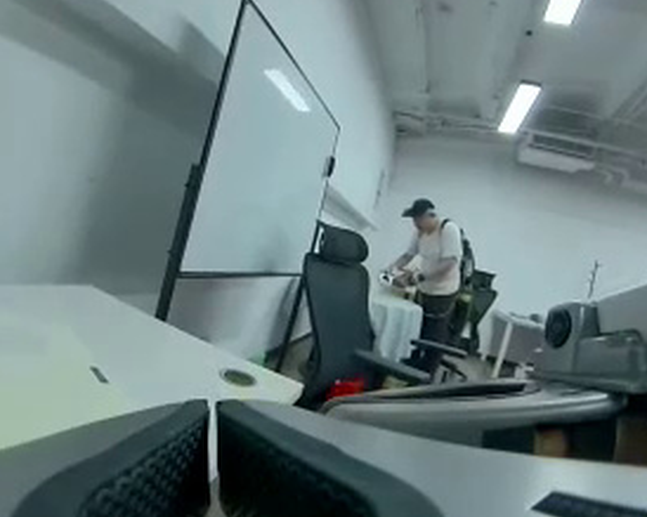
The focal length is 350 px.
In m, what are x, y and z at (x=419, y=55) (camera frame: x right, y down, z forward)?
(1.028, -1.931, 3.293)

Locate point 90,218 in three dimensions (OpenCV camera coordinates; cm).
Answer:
(-67.0, -11.2, 88.4)

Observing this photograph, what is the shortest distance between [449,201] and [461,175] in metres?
0.396

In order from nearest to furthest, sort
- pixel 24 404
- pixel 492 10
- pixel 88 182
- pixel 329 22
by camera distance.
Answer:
pixel 24 404, pixel 88 182, pixel 329 22, pixel 492 10

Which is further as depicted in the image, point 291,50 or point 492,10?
point 492,10

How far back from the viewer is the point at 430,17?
9.438 feet

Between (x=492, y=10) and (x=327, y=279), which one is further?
(x=492, y=10)

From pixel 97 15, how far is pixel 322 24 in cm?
153.9

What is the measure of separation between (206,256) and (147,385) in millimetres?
640

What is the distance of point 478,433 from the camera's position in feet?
0.377

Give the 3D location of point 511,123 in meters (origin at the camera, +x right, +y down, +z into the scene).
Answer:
(2.050, -1.354, 3.681)

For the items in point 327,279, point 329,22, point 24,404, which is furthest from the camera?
point 329,22

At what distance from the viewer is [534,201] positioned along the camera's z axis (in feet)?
15.209

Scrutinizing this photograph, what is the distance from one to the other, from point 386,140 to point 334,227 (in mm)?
3243

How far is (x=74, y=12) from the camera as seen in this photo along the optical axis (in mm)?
623

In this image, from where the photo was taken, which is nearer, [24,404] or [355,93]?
[24,404]

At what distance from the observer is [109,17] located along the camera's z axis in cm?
66.8

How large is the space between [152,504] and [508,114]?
418.6 centimetres

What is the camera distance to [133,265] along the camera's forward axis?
3.641 feet

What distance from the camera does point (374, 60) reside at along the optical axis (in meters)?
3.210

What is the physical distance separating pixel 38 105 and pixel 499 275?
16.257ft

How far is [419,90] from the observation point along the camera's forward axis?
3.986 m

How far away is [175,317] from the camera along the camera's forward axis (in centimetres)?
140.4
